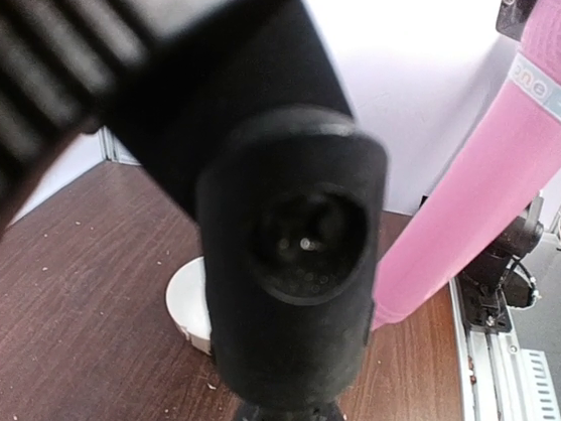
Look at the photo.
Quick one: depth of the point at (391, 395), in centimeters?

~28.4 cm

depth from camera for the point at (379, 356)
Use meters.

~0.325 m

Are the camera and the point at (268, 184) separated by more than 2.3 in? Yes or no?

No

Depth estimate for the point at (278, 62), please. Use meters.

~0.040 m

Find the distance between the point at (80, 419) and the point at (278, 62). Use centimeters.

~33.8 cm

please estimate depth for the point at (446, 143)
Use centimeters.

~55.5 cm

